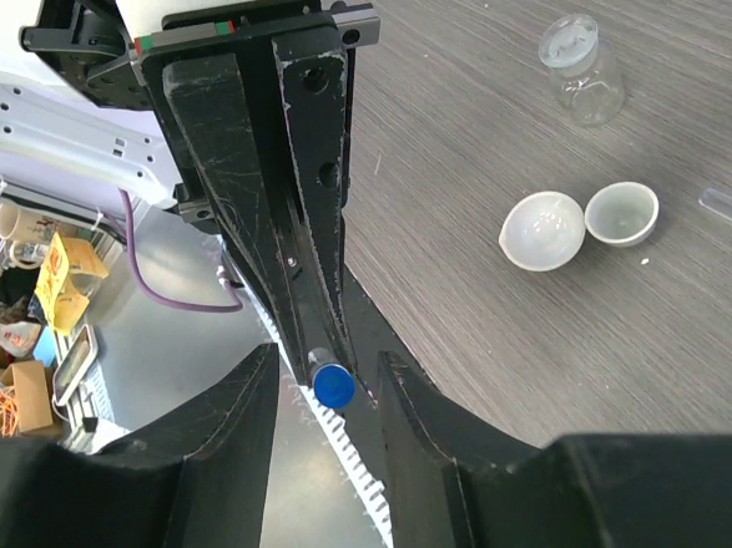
Query: Is the small white round dish near 541,236 past the 70 centimetres mark from the gripper's fingertips when measured in a straight line? Return a boolean.
Result: False
Query: From the camera's view, to reach the blue cap near 334,385, which way must the small white round dish near 541,236 travel horizontally?
Result: left
Query: If the robot picked up the small white round dish near 541,236 and carried it over to the blue cap near 334,385, would it move up or down in the image?
Result: down
Query: Is the small white round dish near 541,236 supposed to come closer to the camera or go farther from the camera to get to the blue cap near 334,385?
Result: closer
